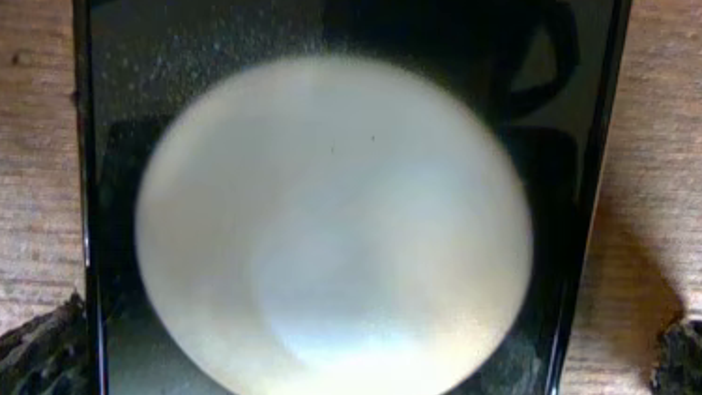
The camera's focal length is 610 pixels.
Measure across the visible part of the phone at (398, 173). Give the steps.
Physical size ≈ 7.4 cm
Endpoints: (81, 173), (599, 173)
Size in the image = 599 - 81 = 518 px
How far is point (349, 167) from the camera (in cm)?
8.3
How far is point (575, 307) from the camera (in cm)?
9.3
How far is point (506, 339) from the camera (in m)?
0.091
